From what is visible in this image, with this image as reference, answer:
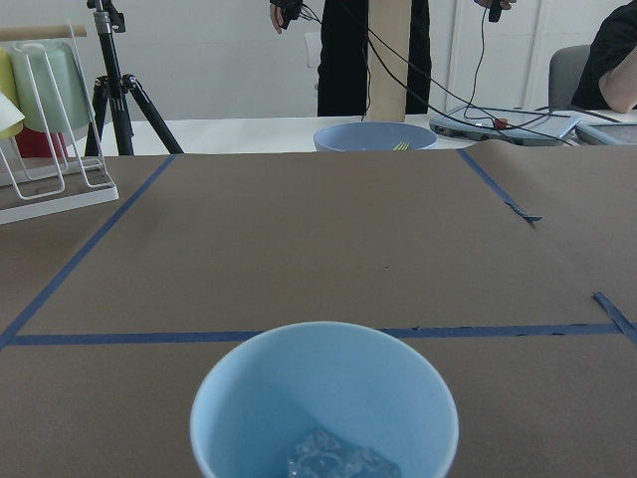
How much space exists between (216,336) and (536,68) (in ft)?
8.554

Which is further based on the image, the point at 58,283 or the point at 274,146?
the point at 274,146

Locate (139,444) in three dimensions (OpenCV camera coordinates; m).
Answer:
(-0.088, 0.100, 0.227)

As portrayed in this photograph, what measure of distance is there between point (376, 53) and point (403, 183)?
72.4cm

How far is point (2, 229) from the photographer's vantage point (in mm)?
444

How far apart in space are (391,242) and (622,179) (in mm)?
320

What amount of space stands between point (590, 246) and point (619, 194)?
0.475 feet

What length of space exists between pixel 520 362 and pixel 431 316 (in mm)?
62

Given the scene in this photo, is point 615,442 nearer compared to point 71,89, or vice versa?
point 615,442

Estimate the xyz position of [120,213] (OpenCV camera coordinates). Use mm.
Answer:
(-203, -29, 474)

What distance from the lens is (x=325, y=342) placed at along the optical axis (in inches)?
7.69

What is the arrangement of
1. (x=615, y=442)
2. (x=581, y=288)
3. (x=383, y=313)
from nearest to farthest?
(x=615, y=442), (x=383, y=313), (x=581, y=288)

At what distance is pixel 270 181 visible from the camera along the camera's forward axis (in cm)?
54.7

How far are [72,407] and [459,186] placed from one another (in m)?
0.427

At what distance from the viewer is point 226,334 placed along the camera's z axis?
301 millimetres

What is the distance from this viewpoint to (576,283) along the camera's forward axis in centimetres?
34.5

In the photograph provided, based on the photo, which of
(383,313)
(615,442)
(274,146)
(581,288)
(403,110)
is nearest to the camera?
(615,442)

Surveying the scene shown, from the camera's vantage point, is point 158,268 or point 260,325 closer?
point 260,325

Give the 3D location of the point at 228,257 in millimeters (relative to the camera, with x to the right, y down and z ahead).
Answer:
(-76, 13, 390)

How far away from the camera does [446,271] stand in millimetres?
364

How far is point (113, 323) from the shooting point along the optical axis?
0.313 m

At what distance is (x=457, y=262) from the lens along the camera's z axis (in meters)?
0.374

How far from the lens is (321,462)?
0.199m
